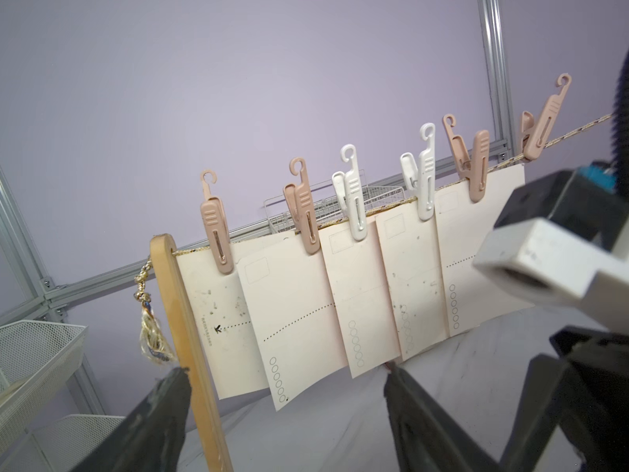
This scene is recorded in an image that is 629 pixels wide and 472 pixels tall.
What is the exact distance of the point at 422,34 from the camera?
67.5 cm

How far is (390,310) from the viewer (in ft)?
0.854

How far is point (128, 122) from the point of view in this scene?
20.47 inches

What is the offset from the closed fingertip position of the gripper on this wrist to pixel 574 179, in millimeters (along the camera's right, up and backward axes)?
(107, 69, -15)

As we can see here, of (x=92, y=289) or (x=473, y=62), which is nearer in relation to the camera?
(x=92, y=289)

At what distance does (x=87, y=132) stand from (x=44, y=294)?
1.074 ft

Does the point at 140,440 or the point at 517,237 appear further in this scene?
the point at 517,237

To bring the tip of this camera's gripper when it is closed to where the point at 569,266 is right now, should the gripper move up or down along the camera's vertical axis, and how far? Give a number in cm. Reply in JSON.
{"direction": "up", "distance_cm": 3.8}

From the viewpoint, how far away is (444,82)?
2.337ft

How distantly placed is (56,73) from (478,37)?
97.8cm

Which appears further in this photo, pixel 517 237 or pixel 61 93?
pixel 61 93

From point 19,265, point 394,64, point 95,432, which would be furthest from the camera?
point 394,64

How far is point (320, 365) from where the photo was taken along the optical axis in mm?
250

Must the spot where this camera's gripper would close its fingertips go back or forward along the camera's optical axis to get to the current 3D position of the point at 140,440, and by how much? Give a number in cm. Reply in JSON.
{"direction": "back", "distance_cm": 3.3}

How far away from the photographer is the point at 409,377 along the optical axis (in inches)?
3.53

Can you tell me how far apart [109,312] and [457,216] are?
690mm

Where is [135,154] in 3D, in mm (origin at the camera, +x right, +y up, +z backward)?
(-385, 163, -532)

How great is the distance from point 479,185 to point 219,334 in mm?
261

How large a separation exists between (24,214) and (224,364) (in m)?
0.597

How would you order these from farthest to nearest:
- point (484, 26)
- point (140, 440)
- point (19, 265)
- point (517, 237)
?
point (484, 26) → point (19, 265) → point (517, 237) → point (140, 440)

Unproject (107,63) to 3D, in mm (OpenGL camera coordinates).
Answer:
(-418, 326, -493)

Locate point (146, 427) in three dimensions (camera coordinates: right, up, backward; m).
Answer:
(-0.043, -0.046, -0.065)

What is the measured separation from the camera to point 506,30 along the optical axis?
2.334ft

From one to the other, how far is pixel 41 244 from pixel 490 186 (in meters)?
0.777

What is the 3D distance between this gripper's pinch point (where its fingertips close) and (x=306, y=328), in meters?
0.145

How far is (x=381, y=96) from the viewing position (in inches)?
26.38

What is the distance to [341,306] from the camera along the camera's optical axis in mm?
244
